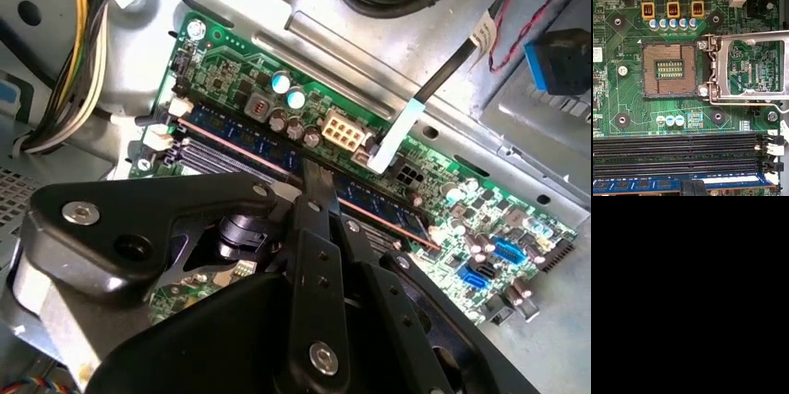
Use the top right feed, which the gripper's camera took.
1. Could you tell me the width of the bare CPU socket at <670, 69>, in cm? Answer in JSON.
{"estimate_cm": 4}
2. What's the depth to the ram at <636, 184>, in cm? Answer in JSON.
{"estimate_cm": 18}
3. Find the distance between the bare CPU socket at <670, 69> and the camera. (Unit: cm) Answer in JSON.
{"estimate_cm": 19}
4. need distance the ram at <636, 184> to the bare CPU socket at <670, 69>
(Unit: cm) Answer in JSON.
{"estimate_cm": 9}
